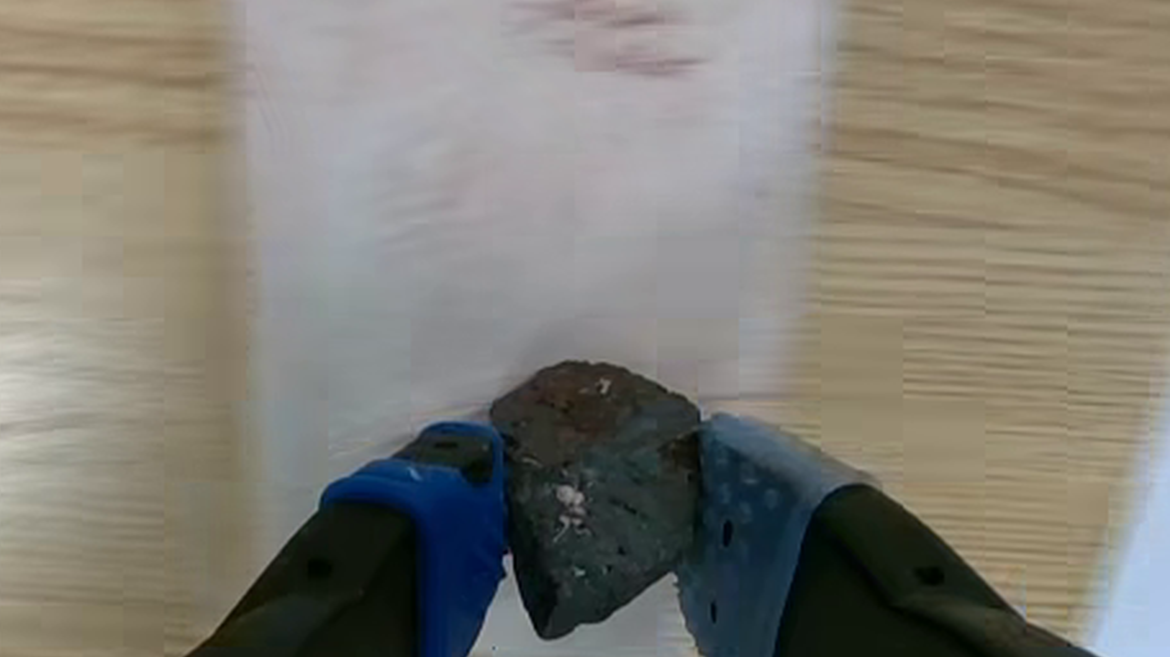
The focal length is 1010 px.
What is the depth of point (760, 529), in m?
0.12
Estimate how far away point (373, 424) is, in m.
0.12
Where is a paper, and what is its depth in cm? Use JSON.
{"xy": [534, 44], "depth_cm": 10.0}
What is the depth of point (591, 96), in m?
0.10
